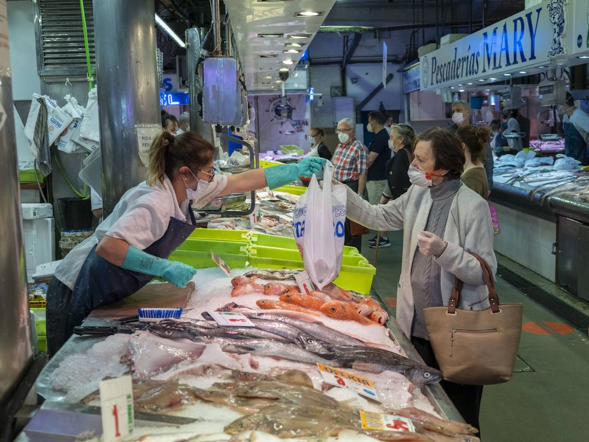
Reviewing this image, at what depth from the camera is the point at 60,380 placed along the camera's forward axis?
215 cm

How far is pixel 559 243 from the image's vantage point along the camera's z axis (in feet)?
25.0

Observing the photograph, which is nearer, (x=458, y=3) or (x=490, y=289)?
(x=490, y=289)

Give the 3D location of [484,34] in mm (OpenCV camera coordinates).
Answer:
(2902, -2856, 10040)

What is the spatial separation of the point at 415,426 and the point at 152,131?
125 inches

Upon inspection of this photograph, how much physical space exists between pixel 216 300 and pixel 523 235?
6602 mm

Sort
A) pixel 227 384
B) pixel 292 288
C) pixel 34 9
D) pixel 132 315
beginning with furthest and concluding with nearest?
pixel 34 9
pixel 292 288
pixel 132 315
pixel 227 384

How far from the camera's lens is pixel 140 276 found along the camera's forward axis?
10.9ft

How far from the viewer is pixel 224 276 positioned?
4.08 m

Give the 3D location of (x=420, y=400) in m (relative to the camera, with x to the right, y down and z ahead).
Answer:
(0.45, 0.64, 2.36)

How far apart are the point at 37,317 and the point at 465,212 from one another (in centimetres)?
288

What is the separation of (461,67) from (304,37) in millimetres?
6780

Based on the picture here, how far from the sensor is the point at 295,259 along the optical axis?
4.44 m

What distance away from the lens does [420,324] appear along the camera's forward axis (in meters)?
3.52

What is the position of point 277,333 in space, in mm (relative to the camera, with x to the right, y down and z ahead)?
(-71, 477, 2782)

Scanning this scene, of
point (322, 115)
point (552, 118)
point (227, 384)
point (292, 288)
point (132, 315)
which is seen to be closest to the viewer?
point (227, 384)

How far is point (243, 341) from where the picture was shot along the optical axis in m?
2.65

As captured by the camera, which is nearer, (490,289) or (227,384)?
(227,384)

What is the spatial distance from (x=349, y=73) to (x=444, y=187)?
1917 cm

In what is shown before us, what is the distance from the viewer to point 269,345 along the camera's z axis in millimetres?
2629

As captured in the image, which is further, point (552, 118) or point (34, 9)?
point (552, 118)

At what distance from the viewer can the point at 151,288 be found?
3.70 metres

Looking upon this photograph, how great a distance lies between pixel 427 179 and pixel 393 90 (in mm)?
19064
